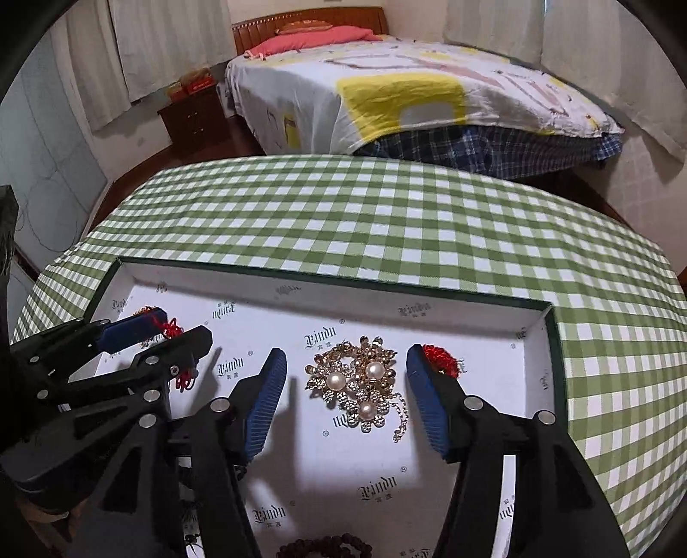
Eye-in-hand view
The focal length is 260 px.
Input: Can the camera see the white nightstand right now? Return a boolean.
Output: False
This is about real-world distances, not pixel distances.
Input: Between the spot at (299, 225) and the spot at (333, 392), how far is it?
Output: 15.5 cm
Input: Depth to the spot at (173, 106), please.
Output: 121.4 cm
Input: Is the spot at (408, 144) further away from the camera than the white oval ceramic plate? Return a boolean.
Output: Not in frame
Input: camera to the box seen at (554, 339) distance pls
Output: 10.3 cm
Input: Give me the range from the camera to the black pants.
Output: No black pants visible
